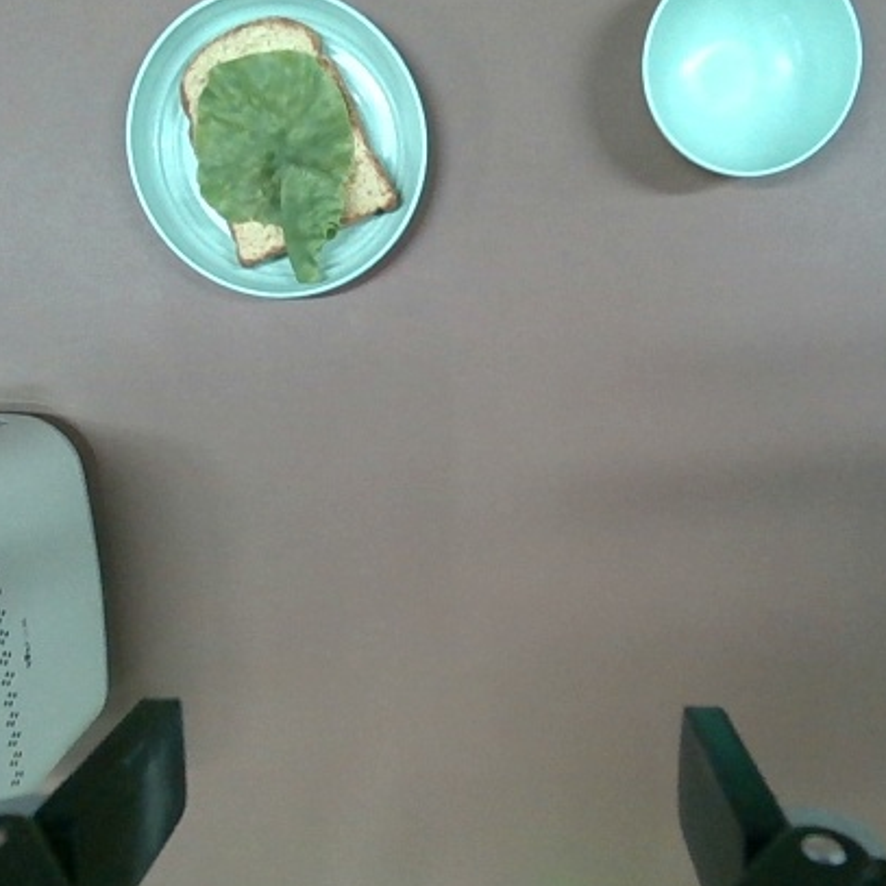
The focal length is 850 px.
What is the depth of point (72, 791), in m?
0.118
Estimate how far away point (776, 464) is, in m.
0.619
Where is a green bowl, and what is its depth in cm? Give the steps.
Position in the image: (752, 48)
Edge pixels: (643, 60), (860, 60)
Size in pixels = 860 - 643 = 217 px
True size ≈ 13.5 cm
Distance = focal length * true size / size in pixels = 850 * 13.5 / 217 = 52.9 cm
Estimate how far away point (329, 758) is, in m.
0.668
